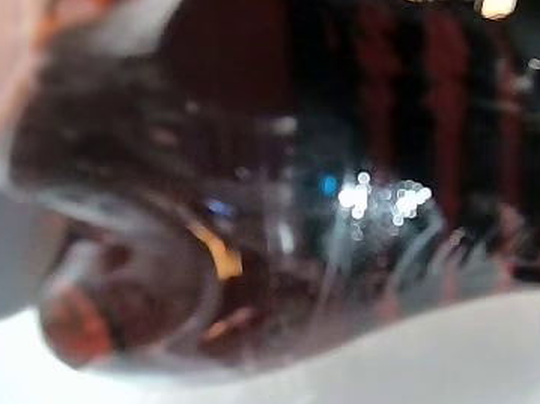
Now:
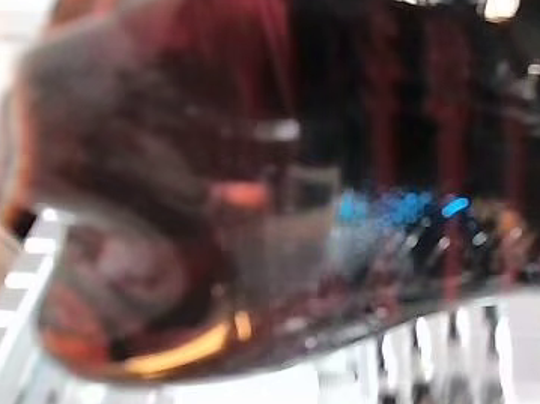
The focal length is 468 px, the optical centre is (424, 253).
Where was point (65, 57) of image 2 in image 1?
moved
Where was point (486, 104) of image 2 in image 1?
moved
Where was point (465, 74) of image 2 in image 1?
moved
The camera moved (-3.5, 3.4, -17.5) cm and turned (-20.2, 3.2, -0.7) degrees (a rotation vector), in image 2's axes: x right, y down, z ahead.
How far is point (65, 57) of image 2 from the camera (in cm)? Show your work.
Same point in image 1: it moved, so can't triangulate
Depth by eye ~ 7.3 cm
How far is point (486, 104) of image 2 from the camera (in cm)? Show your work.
Same point in image 1: it moved, so can't triangulate
Depth by eye ~ 8.5 cm
